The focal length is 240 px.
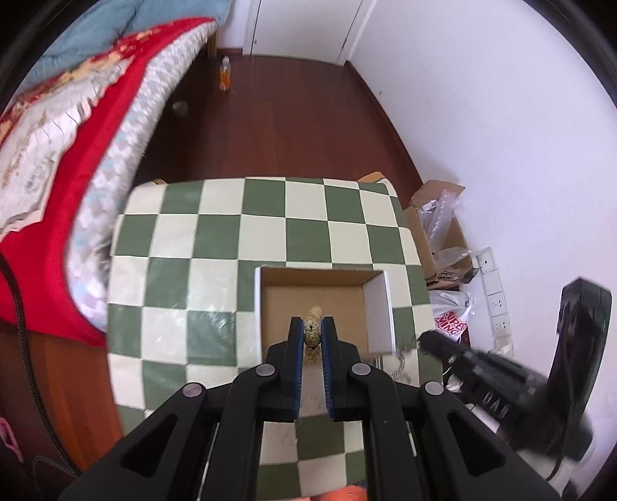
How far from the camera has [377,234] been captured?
1.402 feet

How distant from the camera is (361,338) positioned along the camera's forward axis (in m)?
0.35

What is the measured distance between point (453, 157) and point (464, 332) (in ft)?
2.56

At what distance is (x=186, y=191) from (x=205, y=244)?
11.5 centimetres

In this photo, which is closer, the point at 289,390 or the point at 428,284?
the point at 289,390

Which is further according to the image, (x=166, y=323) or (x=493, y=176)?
(x=493, y=176)

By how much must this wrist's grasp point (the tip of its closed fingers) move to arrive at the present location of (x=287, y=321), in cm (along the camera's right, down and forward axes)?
(-3.1, 5.2, 20.1)

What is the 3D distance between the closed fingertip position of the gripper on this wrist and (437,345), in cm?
11.8

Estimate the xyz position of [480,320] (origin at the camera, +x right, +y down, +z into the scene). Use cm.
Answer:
(70.1, 24.3, 76.8)

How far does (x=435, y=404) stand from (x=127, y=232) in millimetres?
439

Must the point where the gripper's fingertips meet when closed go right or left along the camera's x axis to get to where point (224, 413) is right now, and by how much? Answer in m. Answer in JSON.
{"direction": "left", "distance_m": 0.023}

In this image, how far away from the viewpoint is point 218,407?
0.06 meters

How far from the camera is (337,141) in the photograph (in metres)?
1.15

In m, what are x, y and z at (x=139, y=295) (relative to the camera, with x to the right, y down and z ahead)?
(-0.255, 0.051, 0.286)

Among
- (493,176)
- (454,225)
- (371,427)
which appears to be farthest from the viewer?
(454,225)

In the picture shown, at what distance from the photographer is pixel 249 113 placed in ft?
3.54

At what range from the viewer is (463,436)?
0.140 feet

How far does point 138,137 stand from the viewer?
0.39 meters

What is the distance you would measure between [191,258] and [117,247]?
14.6cm

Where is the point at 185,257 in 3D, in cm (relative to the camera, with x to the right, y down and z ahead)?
(-19.0, -0.6, 32.6)

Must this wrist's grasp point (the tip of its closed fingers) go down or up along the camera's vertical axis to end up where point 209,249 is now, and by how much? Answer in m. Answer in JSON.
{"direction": "up", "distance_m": 0.052}

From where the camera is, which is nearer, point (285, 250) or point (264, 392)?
point (264, 392)

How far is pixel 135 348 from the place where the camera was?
0.844 feet

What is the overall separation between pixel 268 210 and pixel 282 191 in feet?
0.16

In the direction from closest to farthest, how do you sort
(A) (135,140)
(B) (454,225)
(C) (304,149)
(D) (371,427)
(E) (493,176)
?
1. (D) (371,427)
2. (A) (135,140)
3. (E) (493,176)
4. (B) (454,225)
5. (C) (304,149)

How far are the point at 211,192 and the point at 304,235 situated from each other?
18.0cm

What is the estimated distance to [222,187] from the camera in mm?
382
